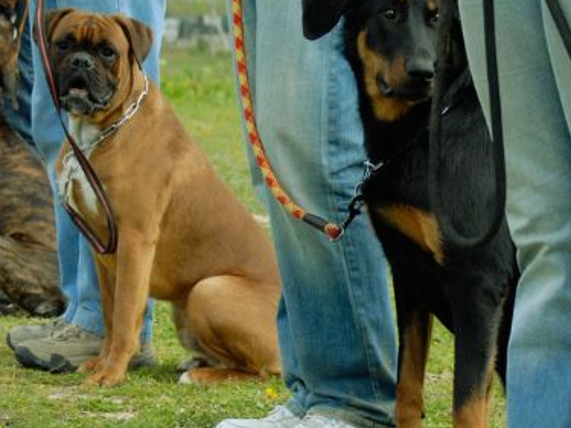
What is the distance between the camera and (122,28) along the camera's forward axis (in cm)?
567

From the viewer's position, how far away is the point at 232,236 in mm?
5905

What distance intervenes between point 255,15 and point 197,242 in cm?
164

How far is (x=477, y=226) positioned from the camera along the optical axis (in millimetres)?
3986

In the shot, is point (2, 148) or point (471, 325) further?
point (2, 148)

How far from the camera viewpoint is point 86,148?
227 inches

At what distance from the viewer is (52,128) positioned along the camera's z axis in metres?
5.97

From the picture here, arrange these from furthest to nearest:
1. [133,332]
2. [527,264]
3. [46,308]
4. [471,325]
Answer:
[46,308], [133,332], [471,325], [527,264]

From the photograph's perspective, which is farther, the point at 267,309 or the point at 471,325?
the point at 267,309

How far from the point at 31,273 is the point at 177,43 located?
36.2 meters

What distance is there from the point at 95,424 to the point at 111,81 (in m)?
1.54

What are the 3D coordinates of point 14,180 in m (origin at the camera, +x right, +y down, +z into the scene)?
(-1.36, -0.17, 7.46)

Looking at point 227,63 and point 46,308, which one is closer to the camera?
point 46,308

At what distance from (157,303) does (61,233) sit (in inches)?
55.9

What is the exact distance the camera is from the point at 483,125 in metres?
4.04

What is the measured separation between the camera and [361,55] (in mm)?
4170

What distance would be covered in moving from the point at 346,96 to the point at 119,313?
5.80 feet

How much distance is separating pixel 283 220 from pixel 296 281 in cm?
19

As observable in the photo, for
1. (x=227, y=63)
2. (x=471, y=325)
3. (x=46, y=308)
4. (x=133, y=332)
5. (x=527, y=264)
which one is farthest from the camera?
(x=227, y=63)

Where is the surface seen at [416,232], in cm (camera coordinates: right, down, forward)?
(36, 5, 402)

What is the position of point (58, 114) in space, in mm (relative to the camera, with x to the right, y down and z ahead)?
(-863, -377, 5671)

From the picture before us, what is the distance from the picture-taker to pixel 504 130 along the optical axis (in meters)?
2.93

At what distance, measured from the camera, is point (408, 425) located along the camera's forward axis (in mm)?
4149
